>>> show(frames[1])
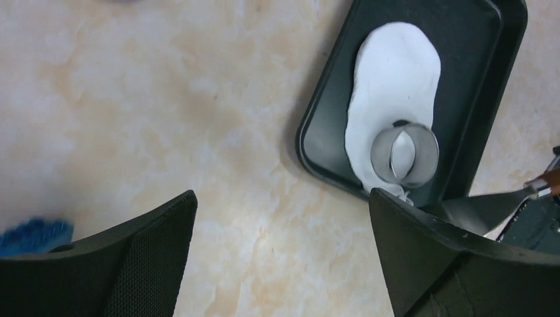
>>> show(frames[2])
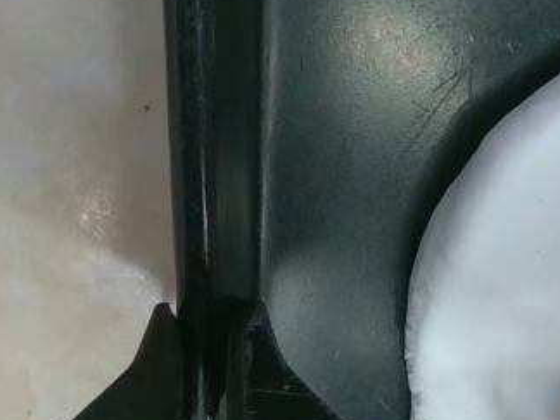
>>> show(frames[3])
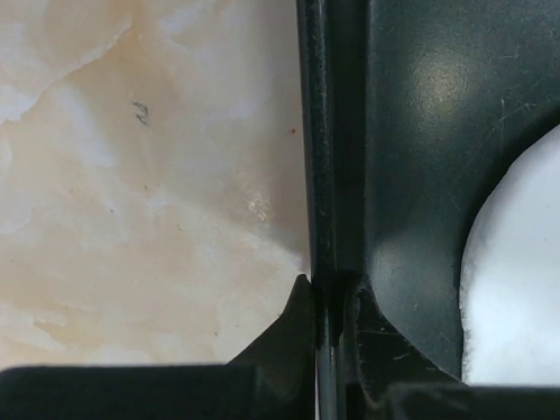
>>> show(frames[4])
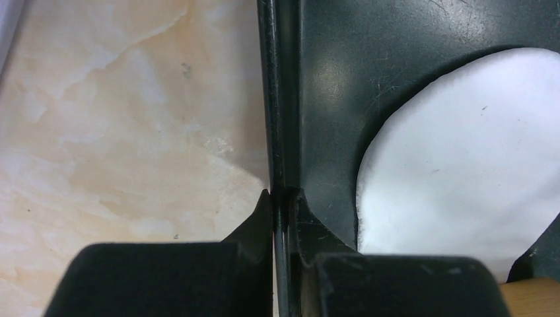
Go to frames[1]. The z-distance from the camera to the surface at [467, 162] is 368 mm.
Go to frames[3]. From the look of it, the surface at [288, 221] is 149 mm from the camera.
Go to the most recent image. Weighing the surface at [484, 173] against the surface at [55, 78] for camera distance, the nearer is the surface at [55, 78].
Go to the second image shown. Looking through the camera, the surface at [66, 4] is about 126 mm away.
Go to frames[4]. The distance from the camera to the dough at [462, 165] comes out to 142 mm.
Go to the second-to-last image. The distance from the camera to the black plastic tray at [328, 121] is 129 mm.
